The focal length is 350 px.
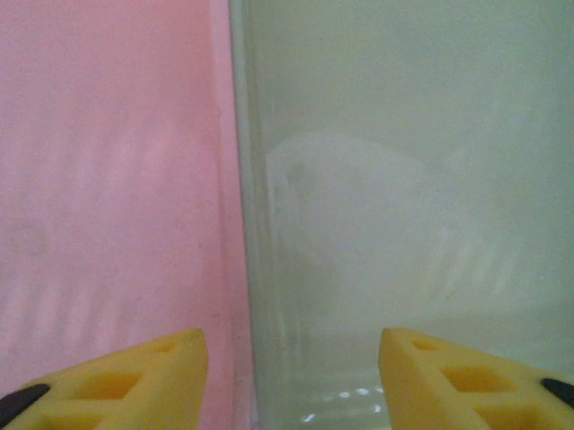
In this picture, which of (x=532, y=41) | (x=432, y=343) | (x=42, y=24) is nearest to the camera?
(x=432, y=343)

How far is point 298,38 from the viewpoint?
0.595ft

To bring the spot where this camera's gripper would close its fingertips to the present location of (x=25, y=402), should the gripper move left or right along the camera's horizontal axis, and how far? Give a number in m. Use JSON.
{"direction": "left", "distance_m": 0.046}

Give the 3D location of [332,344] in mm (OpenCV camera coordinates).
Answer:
(24, 70, 189)

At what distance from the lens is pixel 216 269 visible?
0.18m

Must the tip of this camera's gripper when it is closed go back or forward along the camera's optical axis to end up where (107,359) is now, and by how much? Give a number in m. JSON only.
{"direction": "back", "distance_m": 0.020}

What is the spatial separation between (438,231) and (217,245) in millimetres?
119

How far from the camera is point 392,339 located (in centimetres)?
8.2

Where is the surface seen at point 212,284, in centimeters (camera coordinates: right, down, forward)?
(-3.8, 3.6, 18.0)

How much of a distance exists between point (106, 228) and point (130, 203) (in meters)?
0.02

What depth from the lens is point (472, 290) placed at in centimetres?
19.7

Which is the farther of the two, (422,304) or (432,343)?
(422,304)

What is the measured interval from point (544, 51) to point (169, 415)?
24.9 cm

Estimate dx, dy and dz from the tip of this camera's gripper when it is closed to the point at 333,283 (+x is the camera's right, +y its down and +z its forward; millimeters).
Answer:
(23, 2, 94)

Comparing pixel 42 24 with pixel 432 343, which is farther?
pixel 42 24

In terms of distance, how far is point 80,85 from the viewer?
170mm

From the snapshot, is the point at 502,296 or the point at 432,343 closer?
the point at 432,343

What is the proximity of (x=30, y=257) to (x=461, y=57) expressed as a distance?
246mm

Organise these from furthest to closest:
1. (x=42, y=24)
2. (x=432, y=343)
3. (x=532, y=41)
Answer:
(x=532, y=41) > (x=42, y=24) > (x=432, y=343)

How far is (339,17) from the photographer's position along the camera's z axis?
184 mm

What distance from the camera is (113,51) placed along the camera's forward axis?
0.562ft

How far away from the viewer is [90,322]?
0.17m

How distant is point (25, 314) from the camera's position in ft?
0.56

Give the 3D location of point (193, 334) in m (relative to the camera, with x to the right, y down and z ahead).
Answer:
(-0.023, 0.029, 0.086)

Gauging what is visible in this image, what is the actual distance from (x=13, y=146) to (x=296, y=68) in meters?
0.14

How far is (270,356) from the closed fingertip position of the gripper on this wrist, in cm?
10.3

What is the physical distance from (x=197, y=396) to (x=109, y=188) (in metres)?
0.12
